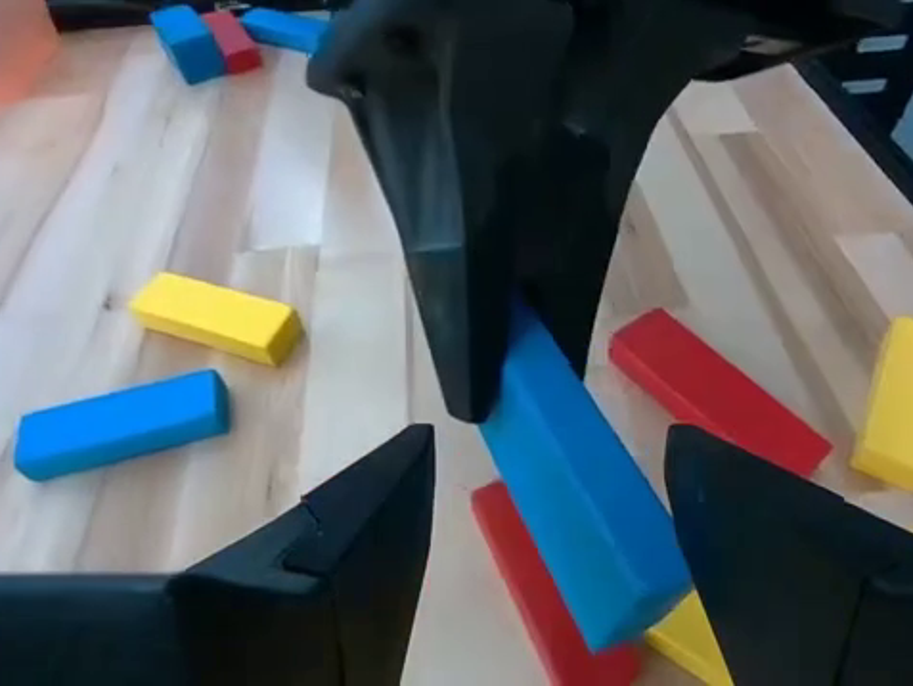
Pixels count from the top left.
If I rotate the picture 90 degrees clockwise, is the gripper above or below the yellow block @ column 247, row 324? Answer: below
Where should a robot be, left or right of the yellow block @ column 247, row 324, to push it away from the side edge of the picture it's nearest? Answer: left
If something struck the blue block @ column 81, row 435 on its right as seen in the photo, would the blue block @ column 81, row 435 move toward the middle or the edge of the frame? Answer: the edge
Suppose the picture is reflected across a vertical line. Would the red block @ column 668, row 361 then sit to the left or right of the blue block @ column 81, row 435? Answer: left
